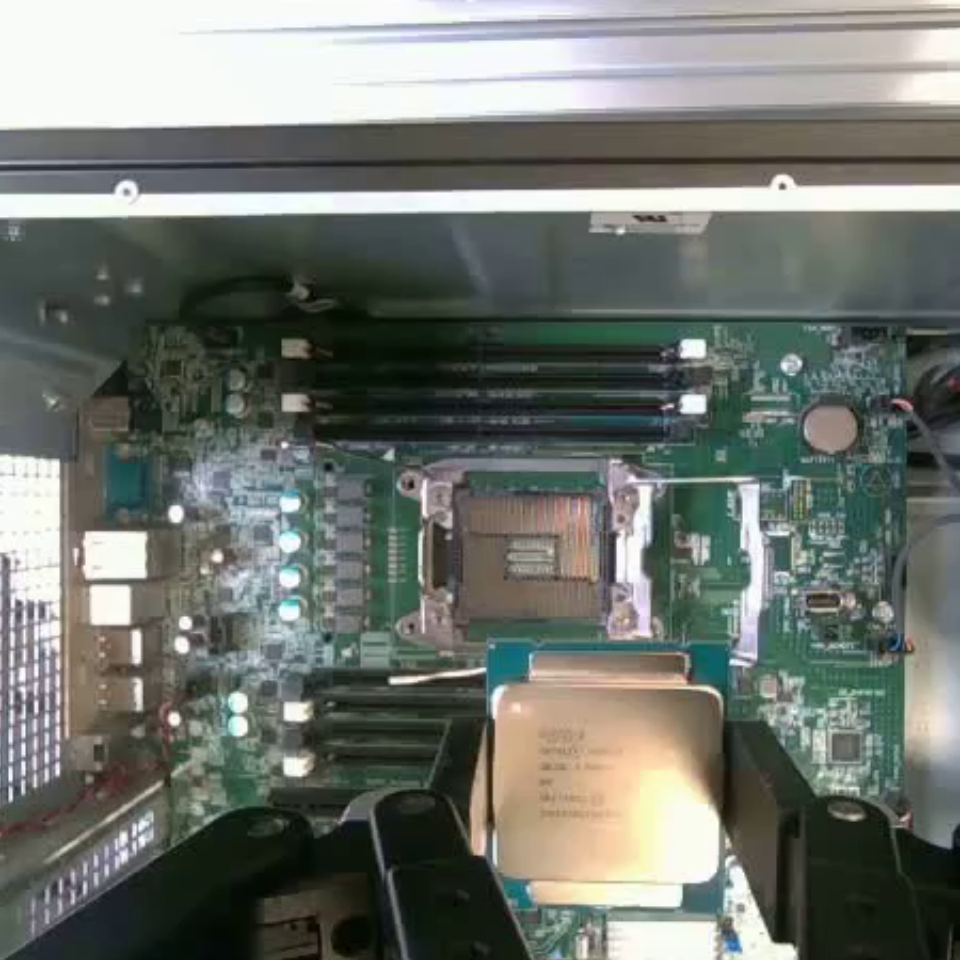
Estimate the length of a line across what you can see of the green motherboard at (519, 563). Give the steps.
Physical size ~ 28.4 cm
Edge pixels: (164, 580), (897, 547)
Size in pixels = sqrt((897 - 164)**2 + (580 - 547)**2) = 734 px
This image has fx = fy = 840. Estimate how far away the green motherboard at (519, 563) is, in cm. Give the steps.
Depth = focal length * physical size / size in pixels = 840 * 28.4 / 734 = 32.5 cm
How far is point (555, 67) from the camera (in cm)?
17.0
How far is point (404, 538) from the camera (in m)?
0.325
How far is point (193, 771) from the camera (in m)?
0.330
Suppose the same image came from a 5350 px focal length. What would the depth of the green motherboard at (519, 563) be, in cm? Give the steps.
Depth = focal length * physical size / size in pixels = 5350 * 28.4 / 734 = 207.0 cm
